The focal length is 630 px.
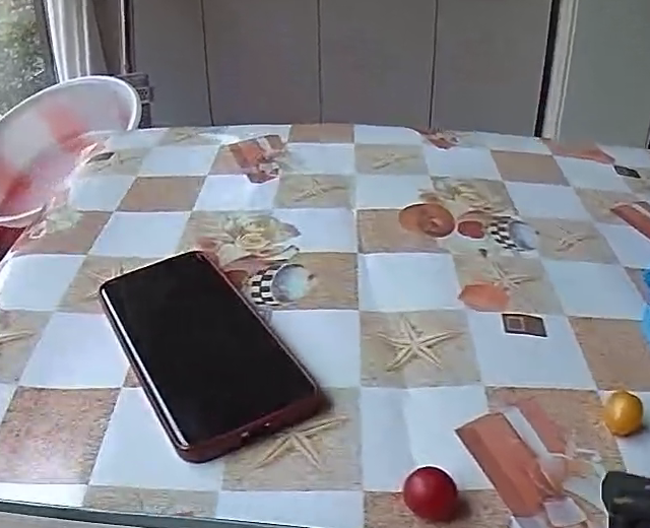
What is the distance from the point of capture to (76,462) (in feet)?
0.890

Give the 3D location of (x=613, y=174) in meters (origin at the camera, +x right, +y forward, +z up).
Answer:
(0.275, 0.564, 0.101)

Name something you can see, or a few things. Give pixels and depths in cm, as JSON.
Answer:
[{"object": "phone", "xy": [209, 352], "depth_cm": 32.4}, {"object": "yellow fruit", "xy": [622, 412], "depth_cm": 27.6}, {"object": "bench", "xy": [438, 314], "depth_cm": 36.5}, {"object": "red fruit", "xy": [430, 492], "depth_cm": 23.7}]

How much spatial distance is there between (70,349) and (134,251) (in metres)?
0.110

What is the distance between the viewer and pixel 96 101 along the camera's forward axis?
4.027 ft

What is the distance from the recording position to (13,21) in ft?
4.935

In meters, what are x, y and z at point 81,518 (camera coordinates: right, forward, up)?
(-0.092, 0.207, -0.090)

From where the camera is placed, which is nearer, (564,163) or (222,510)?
(222,510)

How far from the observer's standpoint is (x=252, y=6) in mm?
1507

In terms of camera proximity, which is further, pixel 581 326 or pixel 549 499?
pixel 581 326

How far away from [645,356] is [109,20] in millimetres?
1555

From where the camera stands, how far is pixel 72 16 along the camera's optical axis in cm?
145.7

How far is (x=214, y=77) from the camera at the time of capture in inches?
63.14

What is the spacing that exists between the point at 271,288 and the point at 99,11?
1.418 meters

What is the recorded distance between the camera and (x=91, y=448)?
0.280m

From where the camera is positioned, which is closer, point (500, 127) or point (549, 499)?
point (549, 499)

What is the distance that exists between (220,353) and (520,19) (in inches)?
57.79

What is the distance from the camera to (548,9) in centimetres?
147.0
